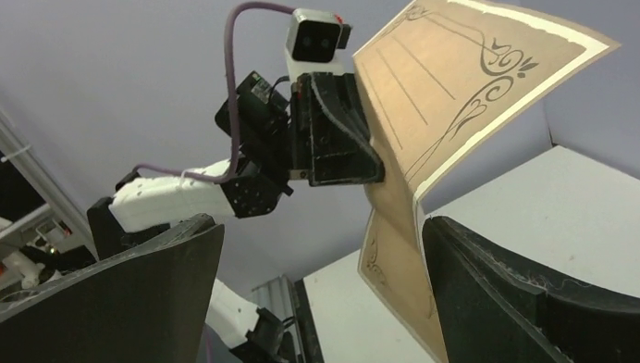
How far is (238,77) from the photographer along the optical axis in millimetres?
792

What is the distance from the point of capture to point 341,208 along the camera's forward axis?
957 mm

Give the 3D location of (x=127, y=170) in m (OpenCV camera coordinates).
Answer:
(-0.392, -0.022, 0.822)

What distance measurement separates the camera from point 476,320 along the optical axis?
0.10 m

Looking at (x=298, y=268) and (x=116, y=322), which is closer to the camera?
(x=116, y=322)

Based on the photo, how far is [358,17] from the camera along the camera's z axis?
2.595 feet

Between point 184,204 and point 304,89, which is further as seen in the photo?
point 184,204

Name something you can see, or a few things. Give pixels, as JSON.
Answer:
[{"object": "letter", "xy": [457, 83]}]

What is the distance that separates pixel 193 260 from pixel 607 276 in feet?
2.37

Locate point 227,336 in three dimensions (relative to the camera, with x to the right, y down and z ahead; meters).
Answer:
(-0.149, 0.249, 0.651)

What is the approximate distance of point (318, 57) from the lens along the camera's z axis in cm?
36.7

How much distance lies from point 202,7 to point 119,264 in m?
0.74

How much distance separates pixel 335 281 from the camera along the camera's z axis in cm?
91.0

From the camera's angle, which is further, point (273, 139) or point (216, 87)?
point (216, 87)

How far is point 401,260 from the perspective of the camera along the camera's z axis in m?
0.27

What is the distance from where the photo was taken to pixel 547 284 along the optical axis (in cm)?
8.0

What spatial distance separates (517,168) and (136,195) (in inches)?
33.13

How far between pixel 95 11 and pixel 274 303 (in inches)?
26.93
